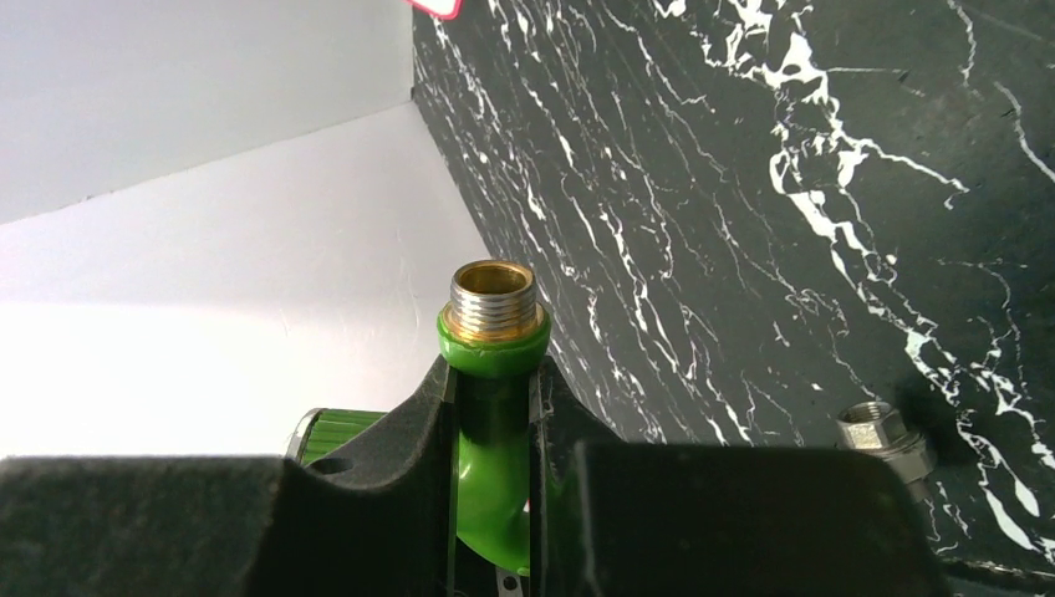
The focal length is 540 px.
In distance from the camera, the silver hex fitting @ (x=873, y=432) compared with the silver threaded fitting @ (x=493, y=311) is farther.
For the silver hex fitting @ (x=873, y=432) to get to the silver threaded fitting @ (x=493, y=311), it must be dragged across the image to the left.
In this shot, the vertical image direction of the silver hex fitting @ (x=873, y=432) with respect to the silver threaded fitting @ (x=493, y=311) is down.
